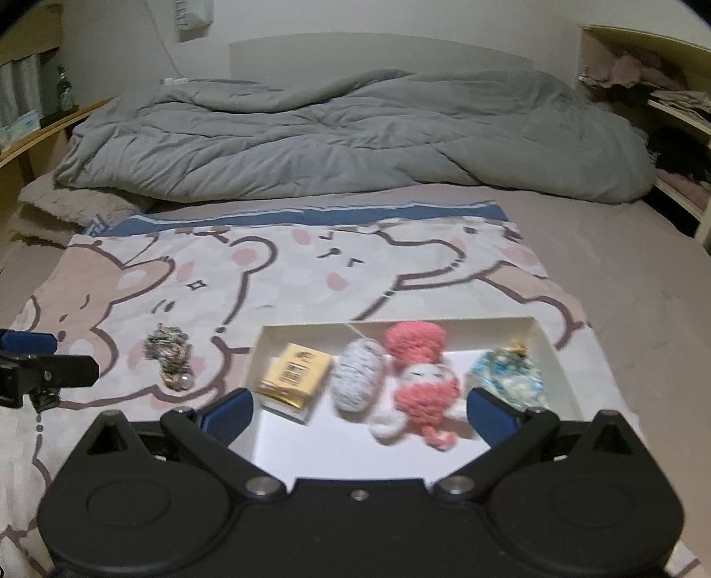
estimated 3D distance, the surface at 424,278 to the surface at 480,122 (meters):
0.645
estimated 3D distance, the surface at 161,158 to the surface at 287,296 (meters):
0.556
estimated 3D distance, the surface at 417,61 to the surface at 160,331 (meters):
1.206
nearer to lens (the surface at 480,122 / the surface at 287,296):
surface at 287,296
the surface at 161,158 depth from viewpoint (meters):
0.638
farther item, the surface at 417,61 vs the surface at 424,278:
surface at 417,61
sensor-to-surface at 160,331 distance (meters):
0.356
